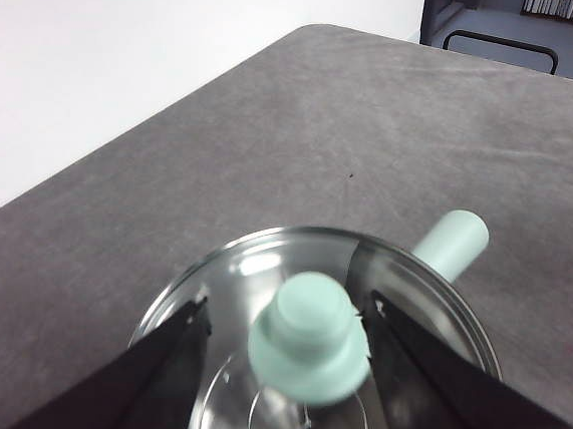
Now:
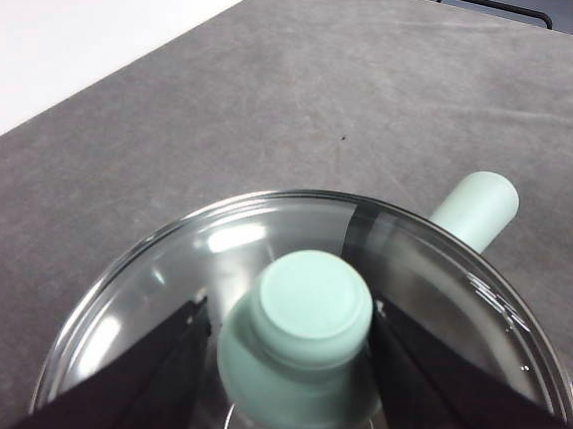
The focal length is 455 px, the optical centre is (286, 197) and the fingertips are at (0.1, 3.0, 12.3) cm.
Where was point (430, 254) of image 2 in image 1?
[412, 279]
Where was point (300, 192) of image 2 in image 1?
[310, 228]
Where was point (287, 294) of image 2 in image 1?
[295, 302]
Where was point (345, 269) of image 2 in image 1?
[335, 285]
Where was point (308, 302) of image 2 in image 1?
[308, 307]
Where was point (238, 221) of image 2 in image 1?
[261, 252]
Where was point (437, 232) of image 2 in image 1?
[416, 263]
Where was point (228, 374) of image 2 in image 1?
[258, 359]
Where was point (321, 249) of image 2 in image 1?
[320, 271]
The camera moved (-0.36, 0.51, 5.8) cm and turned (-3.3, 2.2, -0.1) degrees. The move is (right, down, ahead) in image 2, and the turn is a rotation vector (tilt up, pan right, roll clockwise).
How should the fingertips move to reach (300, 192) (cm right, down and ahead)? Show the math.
Match in image 1: (310, 228)
Lens distortion: small, but the shift is too small to rely on once the turn is undone
Depth by eye: about 20.9 cm
Right of the camera = (x - centre x) * depth / focal length = (300 - 286) * 20.9 / 455 = 0.6 cm
Down from the camera = (y - centre y) * depth / focal length = (192 - 197) * 20.9 / 455 = -0.2 cm
From the fingertips = (right, down, depth) - fingertips = (0.6, -0.2, 20.9) - (0.1, 3.0, 12.3) = (0.5, -3.2, 8.6) cm
Between the fingers? no
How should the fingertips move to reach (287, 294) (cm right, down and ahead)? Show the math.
Match in image 1: (295, 302)
Lens distortion: small
Corrected for the turn = (295, 302) rotated by (3.3, -2.2, 0.1) degrees = (277, 275)
Disparity in y = 275 - 294 = -19 px
Pixels from centre = 275 - 197 = 78 px
Depth = (focal length * move down - pixels from centre * move ahead) / disparity = (455 * 0.51 - 78 * 5.8) / (-19) = (232.05 - 452.4) / (-19) = -220.35 / (-19) = 11.6 cm
Right of the camera = (x - centre x) * depth / focal length = (287 - 286) * 11.6 / 455 = 0.0 cm
Down from the camera = (y - centre y) * depth / focal length = (294 - 197) * 11.6 / 455 = 2.5 cm
From the fingertips = (right, down, depth) - fingertips = (0.0, 2.5, 11.6) - (0.1, 3.0, 12.3) = (-0.1, -0.5, -0.7) cm
Between the fingers? yes
